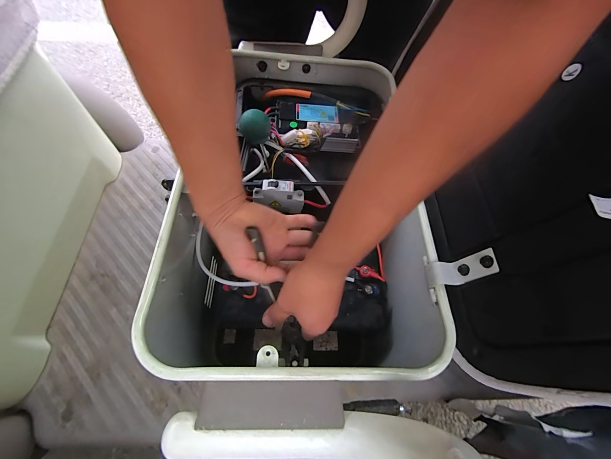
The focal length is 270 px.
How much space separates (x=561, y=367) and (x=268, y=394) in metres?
0.229

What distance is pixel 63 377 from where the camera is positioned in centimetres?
49.0

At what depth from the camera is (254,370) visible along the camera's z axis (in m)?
0.243

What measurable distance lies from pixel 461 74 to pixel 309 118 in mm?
324

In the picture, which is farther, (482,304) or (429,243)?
(429,243)

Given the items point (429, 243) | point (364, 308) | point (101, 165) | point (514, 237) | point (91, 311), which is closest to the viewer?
point (514, 237)

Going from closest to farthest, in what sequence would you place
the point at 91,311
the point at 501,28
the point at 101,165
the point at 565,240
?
the point at 501,28 < the point at 565,240 < the point at 91,311 < the point at 101,165

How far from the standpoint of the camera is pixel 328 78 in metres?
0.501

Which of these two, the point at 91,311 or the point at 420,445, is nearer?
the point at 420,445

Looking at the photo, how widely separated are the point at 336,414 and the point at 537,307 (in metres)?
0.189

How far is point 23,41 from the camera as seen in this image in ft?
1.405

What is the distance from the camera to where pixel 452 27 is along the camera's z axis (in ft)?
0.577

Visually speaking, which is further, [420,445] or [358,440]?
[358,440]

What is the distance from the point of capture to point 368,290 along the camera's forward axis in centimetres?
43.4

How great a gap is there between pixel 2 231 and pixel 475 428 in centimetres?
109.6

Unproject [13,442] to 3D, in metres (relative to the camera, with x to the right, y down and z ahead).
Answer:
(-0.488, 0.355, 0.444)

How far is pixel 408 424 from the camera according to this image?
188 mm

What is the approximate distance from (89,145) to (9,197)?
211 millimetres

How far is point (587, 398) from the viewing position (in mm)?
180

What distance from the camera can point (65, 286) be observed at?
1.838ft

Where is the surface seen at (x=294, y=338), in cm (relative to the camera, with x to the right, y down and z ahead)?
(-1.5, 14.2, 34.5)

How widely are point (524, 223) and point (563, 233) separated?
0.030 meters

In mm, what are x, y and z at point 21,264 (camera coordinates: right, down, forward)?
(-478, 59, 448)
